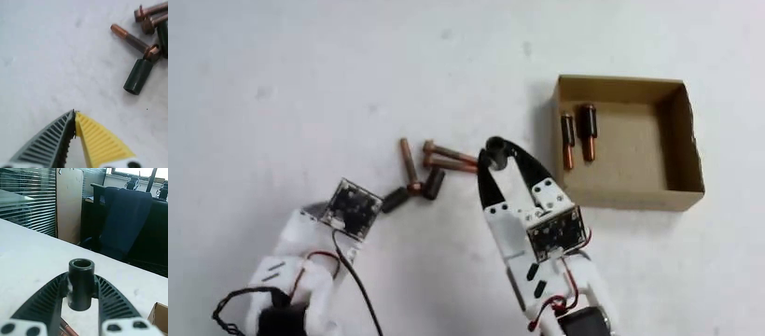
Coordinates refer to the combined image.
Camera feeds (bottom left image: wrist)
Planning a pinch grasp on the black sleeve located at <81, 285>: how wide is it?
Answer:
2.1 centimetres.
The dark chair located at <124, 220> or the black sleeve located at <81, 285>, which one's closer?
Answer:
The black sleeve.
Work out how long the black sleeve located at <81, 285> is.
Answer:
4.3 centimetres.
